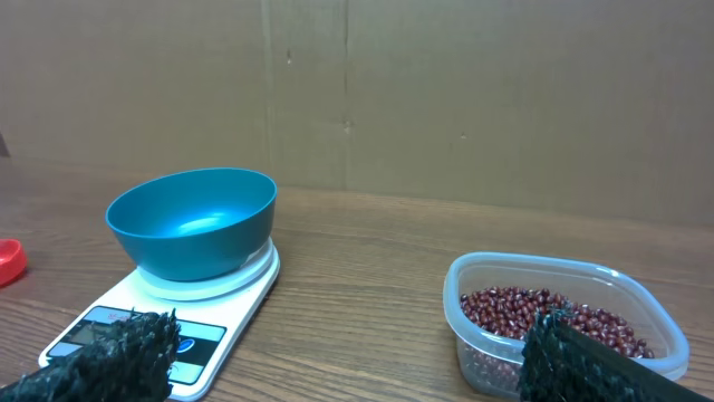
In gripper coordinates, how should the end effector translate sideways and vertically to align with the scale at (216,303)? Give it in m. left: 0.132 metres / down: 0.162 metres
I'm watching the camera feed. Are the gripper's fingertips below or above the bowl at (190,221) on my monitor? below
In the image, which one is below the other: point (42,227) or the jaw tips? the jaw tips
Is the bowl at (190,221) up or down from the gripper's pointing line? down
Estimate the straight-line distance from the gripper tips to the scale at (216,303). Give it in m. 0.289 metres
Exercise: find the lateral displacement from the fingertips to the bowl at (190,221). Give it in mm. left: 203 millimetres
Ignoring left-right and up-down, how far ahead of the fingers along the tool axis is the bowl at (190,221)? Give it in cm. 31.7 centimetres
